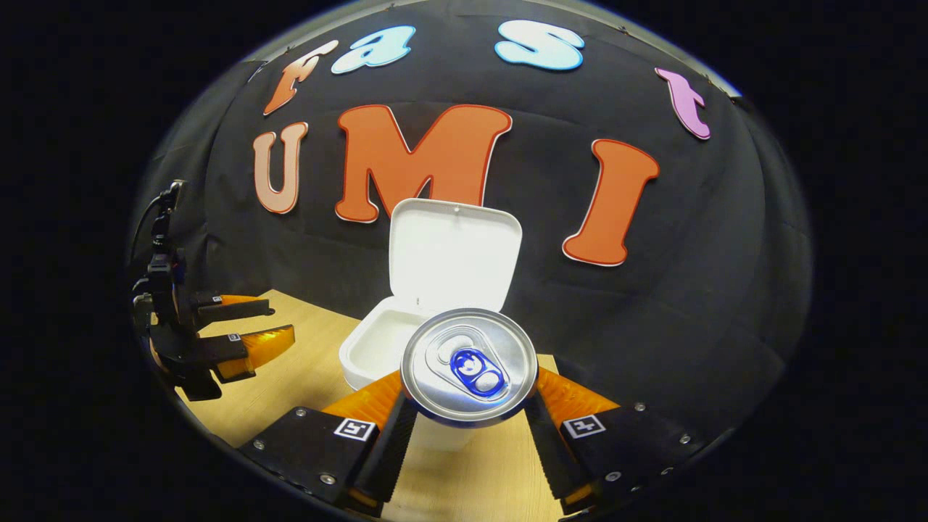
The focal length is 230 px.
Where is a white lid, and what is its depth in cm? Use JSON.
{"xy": [455, 240], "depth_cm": 32.2}
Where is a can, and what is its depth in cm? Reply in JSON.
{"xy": [468, 367], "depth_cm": 10.0}
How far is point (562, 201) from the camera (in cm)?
38.6
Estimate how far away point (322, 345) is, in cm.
52.2
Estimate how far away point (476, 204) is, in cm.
41.0
